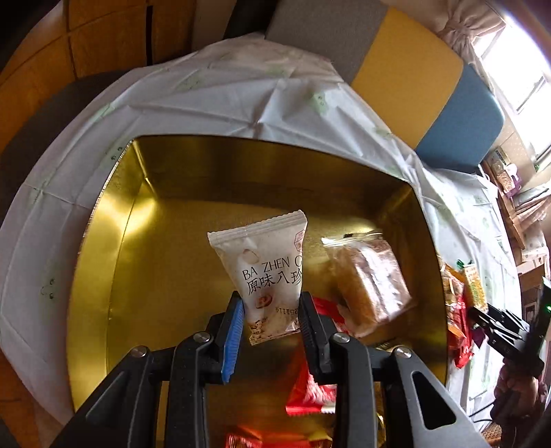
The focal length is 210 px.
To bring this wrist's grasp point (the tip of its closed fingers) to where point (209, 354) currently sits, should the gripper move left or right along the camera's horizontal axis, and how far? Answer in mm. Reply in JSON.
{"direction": "left", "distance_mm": 23}

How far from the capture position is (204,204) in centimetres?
18.0

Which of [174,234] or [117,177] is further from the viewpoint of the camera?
[174,234]

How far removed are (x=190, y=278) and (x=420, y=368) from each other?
6.11 inches

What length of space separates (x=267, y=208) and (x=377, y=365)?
6.15 inches

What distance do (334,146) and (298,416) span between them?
0.973ft

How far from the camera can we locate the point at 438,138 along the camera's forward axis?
24.19 inches

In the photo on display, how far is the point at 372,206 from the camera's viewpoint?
0.716 ft

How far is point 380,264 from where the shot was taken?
15.4 centimetres

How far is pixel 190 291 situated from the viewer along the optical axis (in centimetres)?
15.0

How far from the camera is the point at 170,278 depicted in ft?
0.49

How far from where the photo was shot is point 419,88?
49.5 cm

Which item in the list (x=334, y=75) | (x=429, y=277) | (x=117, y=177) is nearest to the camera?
(x=117, y=177)

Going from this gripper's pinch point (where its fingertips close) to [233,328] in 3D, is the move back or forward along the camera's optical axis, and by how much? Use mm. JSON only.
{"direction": "back", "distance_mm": 46}

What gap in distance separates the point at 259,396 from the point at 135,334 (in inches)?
4.13

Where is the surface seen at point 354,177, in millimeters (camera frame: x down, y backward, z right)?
(-61, -188, 81)

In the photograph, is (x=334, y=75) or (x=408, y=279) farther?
(x=334, y=75)

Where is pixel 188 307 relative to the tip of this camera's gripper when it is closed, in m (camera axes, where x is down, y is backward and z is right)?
(0.015, -0.014, -0.061)

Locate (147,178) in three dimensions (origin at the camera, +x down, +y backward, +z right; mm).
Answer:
(-60, -174, -119)

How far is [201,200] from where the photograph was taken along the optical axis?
18.1 centimetres

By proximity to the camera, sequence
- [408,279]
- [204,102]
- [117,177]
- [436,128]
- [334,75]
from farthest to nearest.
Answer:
[436,128], [334,75], [204,102], [408,279], [117,177]

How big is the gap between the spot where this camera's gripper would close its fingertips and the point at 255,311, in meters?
0.02

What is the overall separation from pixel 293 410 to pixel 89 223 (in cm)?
18.1

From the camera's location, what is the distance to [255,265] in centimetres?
9.7

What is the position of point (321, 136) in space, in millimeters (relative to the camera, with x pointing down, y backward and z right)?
(-136, -248, 67)

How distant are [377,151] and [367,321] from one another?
0.25 metres

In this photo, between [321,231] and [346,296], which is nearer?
[346,296]
